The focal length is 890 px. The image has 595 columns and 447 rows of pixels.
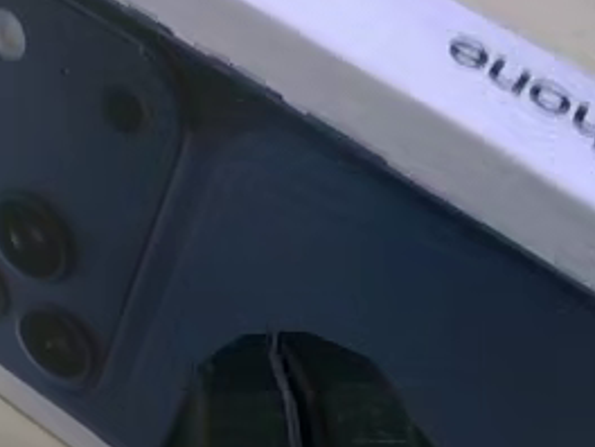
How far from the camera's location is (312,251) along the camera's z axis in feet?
0.371

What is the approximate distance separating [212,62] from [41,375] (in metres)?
0.066

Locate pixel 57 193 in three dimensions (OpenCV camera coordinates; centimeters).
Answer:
(-3.5, -0.4, 12.6)

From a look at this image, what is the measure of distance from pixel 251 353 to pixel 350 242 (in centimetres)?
2.7

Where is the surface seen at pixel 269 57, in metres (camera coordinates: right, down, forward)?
(-0.003, -0.020, 0.108)

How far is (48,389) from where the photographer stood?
0.146m

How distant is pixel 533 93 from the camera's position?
11.3 centimetres

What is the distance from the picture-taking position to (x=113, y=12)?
0.356 feet

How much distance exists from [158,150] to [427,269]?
0.037 m

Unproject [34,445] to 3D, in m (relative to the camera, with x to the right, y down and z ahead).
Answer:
(-0.045, 0.039, 0.148)

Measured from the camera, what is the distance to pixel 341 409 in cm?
7.4

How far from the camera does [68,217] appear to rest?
12.8 cm

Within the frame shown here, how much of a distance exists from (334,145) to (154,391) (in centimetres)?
5.2

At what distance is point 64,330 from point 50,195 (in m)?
0.024

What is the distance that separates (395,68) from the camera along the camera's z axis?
10.7 cm

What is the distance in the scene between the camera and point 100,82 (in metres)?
0.113

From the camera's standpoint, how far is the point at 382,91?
10.4 centimetres
